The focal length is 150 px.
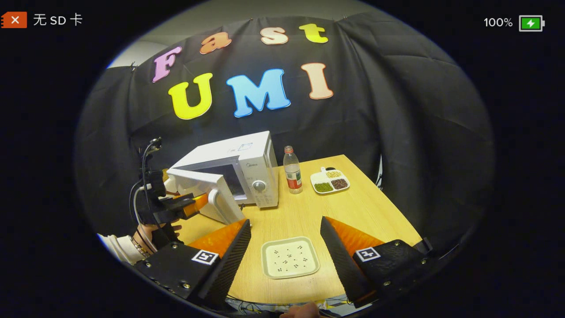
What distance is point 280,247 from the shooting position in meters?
0.33

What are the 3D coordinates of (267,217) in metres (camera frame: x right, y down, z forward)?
(-0.054, 0.220, 0.454)

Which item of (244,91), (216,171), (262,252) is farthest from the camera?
(244,91)

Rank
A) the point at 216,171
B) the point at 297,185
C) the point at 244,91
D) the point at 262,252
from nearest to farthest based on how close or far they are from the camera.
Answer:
the point at 262,252 < the point at 216,171 < the point at 297,185 < the point at 244,91

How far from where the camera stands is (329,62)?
0.64 meters

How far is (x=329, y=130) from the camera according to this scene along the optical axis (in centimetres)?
80.2

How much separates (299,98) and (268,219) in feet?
2.36

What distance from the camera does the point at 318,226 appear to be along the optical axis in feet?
1.27

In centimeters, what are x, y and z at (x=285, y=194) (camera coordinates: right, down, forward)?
(0.9, 14.9, 56.8)

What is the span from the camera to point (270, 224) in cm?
42.6

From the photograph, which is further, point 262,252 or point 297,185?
point 297,185

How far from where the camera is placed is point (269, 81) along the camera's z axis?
2.221 feet

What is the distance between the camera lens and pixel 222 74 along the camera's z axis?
24.44 inches

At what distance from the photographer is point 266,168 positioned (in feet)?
1.38

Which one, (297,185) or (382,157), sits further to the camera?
(382,157)

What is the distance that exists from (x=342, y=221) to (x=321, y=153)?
0.56 metres

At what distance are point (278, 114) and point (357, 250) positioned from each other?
79.1 cm

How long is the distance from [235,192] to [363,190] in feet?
1.68

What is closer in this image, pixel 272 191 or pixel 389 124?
pixel 272 191

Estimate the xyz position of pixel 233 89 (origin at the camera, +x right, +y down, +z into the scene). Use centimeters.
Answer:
(-28.5, -47.5, 67.2)

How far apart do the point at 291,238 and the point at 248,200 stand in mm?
240

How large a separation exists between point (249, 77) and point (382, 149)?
3.072ft

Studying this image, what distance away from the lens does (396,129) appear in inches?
22.93
